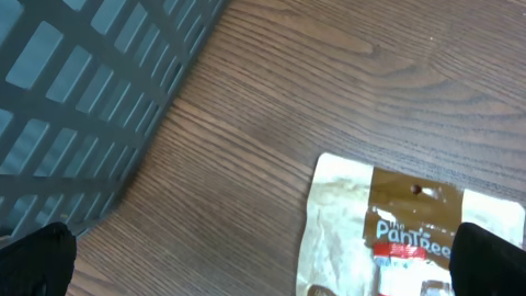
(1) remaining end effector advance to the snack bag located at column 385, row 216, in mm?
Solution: 140 millimetres
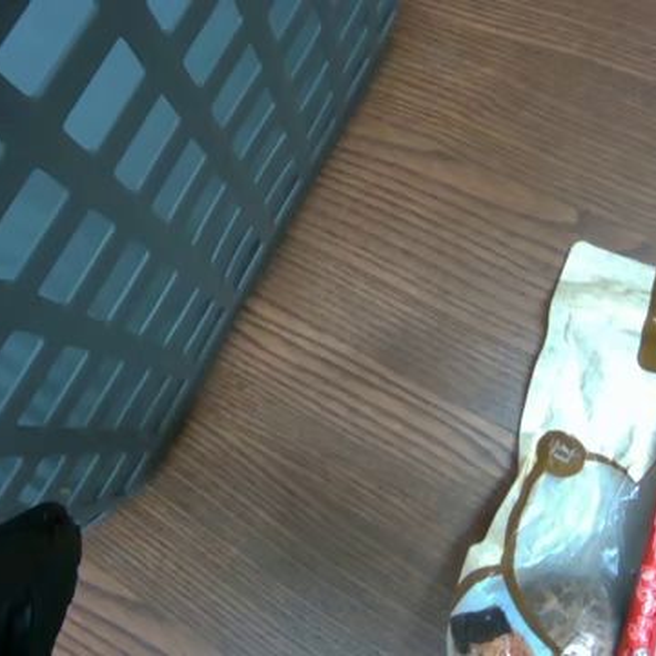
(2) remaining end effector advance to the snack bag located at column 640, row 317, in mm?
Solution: 194 millimetres
